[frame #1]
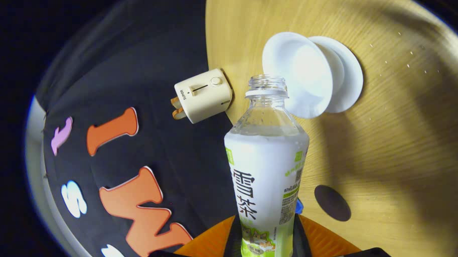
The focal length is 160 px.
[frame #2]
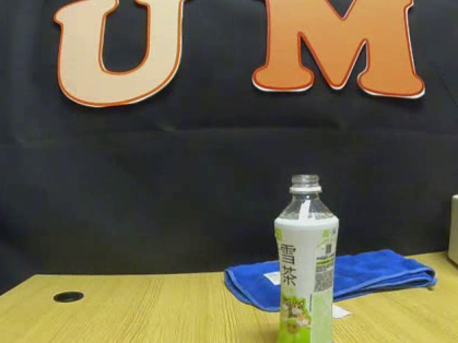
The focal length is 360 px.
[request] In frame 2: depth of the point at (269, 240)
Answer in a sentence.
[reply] The camera is separated from the point at (269, 240) by 696 mm.
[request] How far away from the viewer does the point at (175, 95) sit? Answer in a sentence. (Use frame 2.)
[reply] As far as I can tell, the point at (175, 95) is 695 mm from the camera.
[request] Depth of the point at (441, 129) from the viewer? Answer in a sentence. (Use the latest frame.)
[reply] The depth of the point at (441, 129) is 694 mm.
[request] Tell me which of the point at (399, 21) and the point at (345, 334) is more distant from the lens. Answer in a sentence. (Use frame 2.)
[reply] Measured from the camera, the farther of the point at (399, 21) and the point at (345, 334) is the point at (399, 21).
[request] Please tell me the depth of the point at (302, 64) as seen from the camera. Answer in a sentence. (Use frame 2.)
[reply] Seen from the camera, the point at (302, 64) lies at a depth of 685 mm.
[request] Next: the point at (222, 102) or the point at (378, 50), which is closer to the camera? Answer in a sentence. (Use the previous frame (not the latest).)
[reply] For the point at (222, 102) versus the point at (378, 50), closer to the camera is the point at (378, 50).
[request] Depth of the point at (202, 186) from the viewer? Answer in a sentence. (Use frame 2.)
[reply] The camera is separated from the point at (202, 186) by 696 mm.
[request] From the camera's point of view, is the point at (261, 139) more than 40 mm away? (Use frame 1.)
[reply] yes
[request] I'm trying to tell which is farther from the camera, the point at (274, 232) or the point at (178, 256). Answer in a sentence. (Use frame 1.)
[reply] Of the point at (274, 232) and the point at (178, 256), the more distant from the viewpoint is the point at (274, 232).
